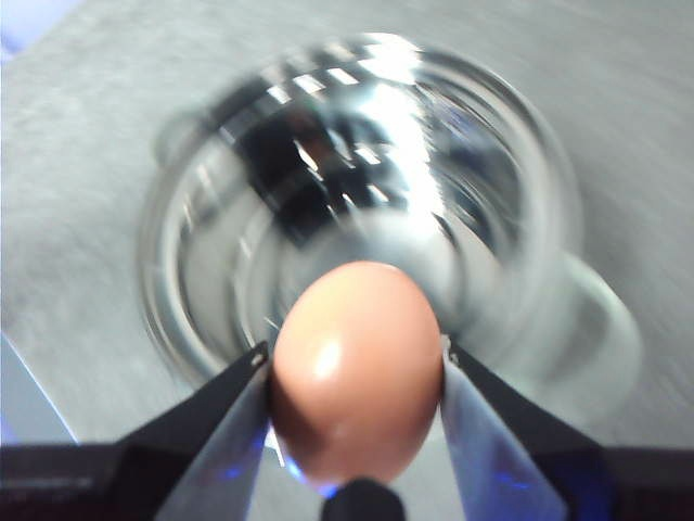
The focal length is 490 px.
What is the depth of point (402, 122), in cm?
32.5
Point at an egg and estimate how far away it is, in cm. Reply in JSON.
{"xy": [358, 366], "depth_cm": 10.4}
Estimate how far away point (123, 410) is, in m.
0.388
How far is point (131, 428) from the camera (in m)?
0.380
